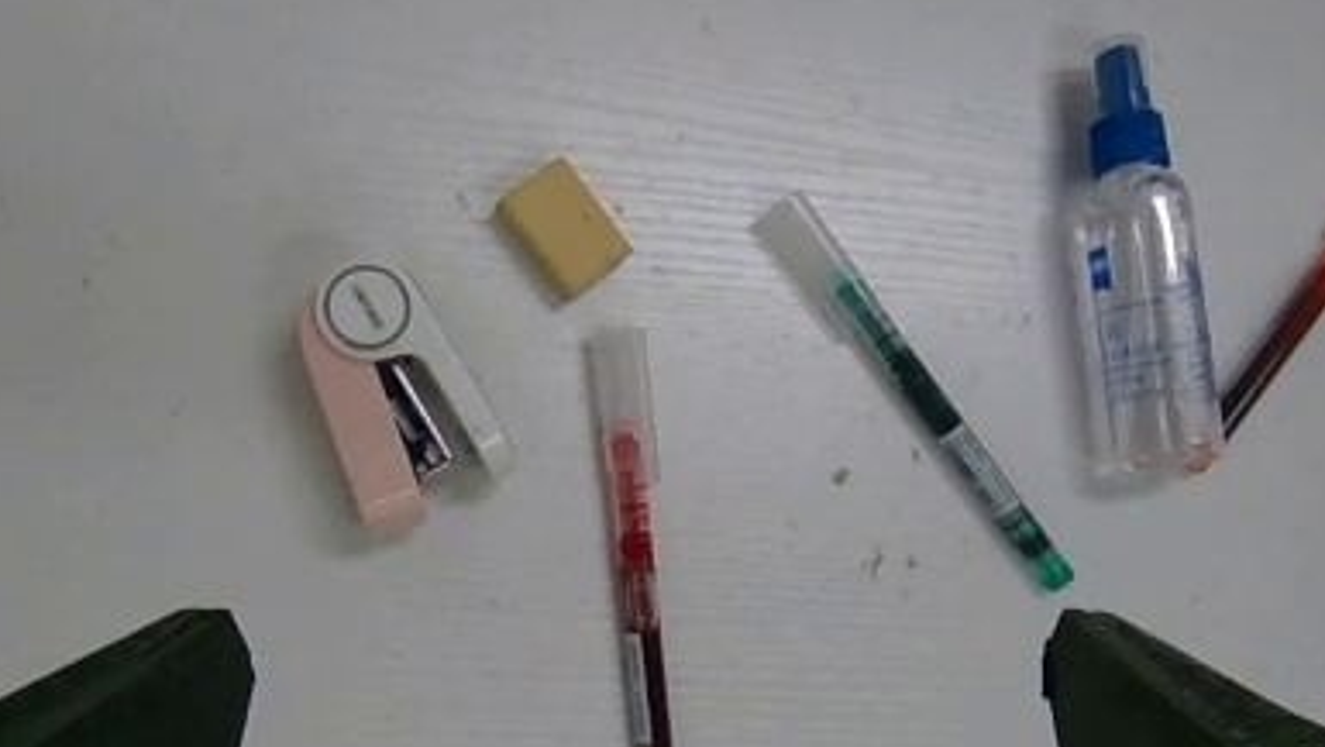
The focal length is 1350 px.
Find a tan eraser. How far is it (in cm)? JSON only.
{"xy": [555, 215], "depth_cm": 35.8}
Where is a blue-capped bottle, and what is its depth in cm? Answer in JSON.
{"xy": [1144, 314], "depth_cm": 39.5}
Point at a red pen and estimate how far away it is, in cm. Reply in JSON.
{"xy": [614, 349], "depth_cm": 37.1}
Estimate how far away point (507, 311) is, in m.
0.36
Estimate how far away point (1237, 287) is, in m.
0.43
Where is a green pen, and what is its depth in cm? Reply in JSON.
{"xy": [793, 228], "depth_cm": 38.8}
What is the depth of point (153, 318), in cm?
33.8
